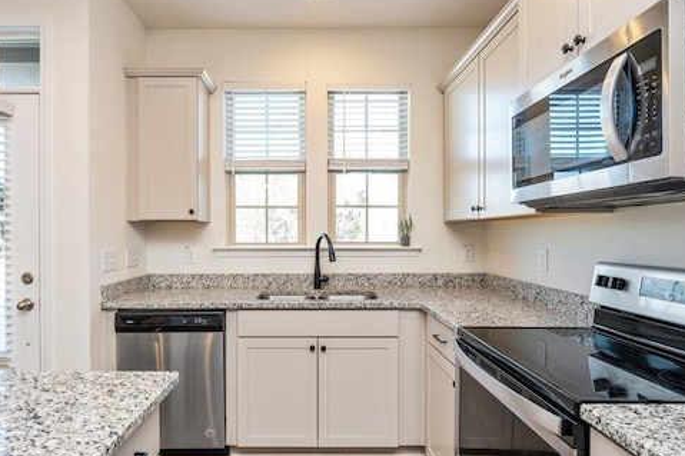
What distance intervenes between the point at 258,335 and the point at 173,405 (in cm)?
60

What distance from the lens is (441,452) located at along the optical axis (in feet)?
7.05

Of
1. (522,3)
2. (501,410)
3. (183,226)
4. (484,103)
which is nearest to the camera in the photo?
(501,410)

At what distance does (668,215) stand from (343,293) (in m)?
1.78

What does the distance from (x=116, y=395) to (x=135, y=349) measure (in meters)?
1.52

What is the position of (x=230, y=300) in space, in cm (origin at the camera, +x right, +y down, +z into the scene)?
(-64, 41, 246)

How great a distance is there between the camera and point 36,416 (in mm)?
838

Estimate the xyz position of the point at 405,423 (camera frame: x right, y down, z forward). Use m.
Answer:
(0.35, 1.10, 2.48)

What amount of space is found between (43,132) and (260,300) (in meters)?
1.43

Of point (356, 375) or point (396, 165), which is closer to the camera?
point (356, 375)

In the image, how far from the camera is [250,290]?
294 cm

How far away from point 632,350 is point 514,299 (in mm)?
1138

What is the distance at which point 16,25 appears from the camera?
2209 mm

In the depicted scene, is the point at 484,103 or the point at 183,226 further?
the point at 183,226

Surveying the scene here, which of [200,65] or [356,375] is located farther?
[200,65]

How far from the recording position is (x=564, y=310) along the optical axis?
2114 mm

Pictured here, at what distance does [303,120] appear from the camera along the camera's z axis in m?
3.10

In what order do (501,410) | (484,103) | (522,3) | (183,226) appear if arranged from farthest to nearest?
(183,226) > (484,103) > (522,3) > (501,410)

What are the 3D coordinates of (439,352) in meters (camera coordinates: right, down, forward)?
(0.47, 0.61, 2.19)

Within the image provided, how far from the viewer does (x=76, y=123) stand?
220cm

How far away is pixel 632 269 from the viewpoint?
5.08ft

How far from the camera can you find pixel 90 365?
2191 mm

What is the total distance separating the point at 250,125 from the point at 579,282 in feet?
7.31
